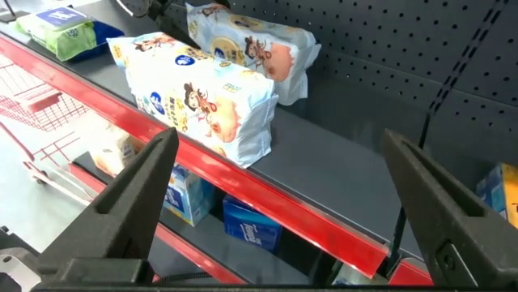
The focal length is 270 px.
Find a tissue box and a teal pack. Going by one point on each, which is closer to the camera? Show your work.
Tissue box: at (248, 225), depth ~ 64.1 cm
Teal pack: at (70, 33), depth ~ 49.3 cm
Compare the depths: 49.3 < 64.1
Closer to the camera: teal pack
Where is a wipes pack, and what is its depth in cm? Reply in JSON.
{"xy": [272, 48], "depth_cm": 38.4}
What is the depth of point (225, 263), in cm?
66.5
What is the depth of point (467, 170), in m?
0.362
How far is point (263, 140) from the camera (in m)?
0.341
